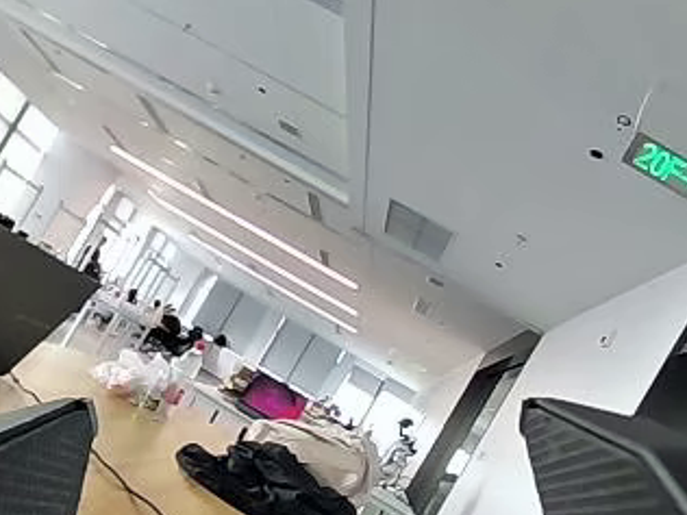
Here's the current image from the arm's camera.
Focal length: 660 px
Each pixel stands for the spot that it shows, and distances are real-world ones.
the spot at pixel column 659, row 38 / the spot at pixel column 668, row 476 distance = 256.4 centimetres
camera depth of the spot at pixel column 1, row 283 = 93.0 centimetres
camera-to-spot at pixel column 577, row 431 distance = 8.5 centimetres
camera depth of the spot at pixel column 659, row 38 = 233.0 centimetres
the spot at pixel column 668, row 476 distance from lens = 6.9 centimetres
direct distance the spot at pixel column 577, row 431–the spot at pixel column 1, row 283 = 99.1 centimetres
